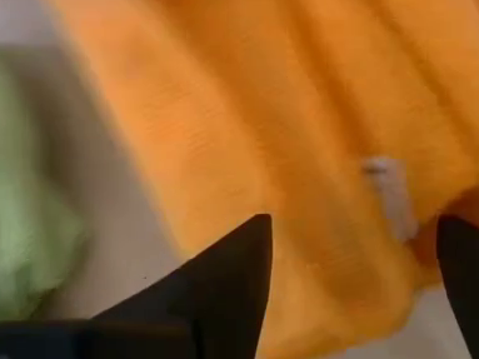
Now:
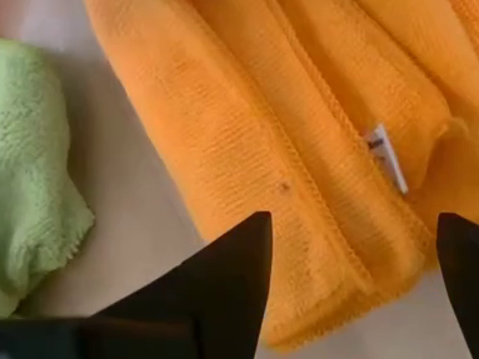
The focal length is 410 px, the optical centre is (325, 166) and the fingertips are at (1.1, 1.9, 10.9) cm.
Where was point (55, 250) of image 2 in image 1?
[50, 268]
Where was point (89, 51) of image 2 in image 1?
[42, 36]
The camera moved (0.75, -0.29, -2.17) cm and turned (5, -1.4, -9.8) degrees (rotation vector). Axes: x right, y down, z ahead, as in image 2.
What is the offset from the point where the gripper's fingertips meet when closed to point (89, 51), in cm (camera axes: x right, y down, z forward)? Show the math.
Same point in image 1: (42, 36)
Lens distortion: too large to triangulate
Depth by eye ≈ 18.8 cm
Right of the camera = (x − centre x) × depth ÷ focal length = (89 − 325) × 18.8 ÷ 410 = -10.8 cm
Down from the camera = (y − centre y) × depth ÷ focal length = (51 − 166) × 18.8 ÷ 410 = -5.3 cm
Offset = (right, down, depth) − fingertips = (-10.8, -5.3, 18.8) − (1.1, 1.9, 10.9) = (-11.9, -7.2, 7.9) cm
If I closed now, would that point be between the fingertips? no
